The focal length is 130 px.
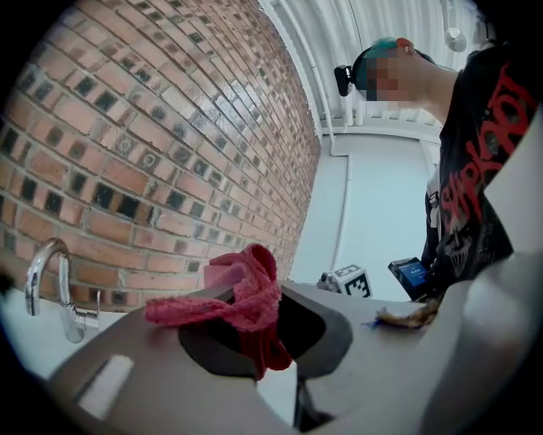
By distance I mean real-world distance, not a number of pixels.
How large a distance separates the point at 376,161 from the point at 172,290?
75.47 inches

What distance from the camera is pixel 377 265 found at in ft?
2.917

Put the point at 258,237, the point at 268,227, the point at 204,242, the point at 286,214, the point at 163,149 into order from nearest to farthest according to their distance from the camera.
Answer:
the point at 163,149, the point at 204,242, the point at 258,237, the point at 268,227, the point at 286,214

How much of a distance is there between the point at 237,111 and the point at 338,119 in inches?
68.53

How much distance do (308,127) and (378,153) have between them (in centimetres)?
92.5

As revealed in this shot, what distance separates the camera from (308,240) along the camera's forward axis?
1.263 meters

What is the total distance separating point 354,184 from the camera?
121.0cm

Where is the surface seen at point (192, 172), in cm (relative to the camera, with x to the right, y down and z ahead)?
(-24.3, -13.2, 33.2)

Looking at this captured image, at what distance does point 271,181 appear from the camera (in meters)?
0.702

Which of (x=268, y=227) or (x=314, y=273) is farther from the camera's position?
(x=314, y=273)

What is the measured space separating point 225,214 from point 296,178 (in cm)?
70.1

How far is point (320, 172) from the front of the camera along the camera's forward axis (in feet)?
4.778

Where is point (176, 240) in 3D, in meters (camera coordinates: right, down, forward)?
(-0.288, 0.070, 0.324)

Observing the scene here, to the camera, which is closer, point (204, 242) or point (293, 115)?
point (204, 242)

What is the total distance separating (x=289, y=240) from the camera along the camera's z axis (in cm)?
106.9

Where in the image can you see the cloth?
(246, 297)

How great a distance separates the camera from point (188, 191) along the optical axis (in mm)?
336

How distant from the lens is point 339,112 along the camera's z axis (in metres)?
1.349
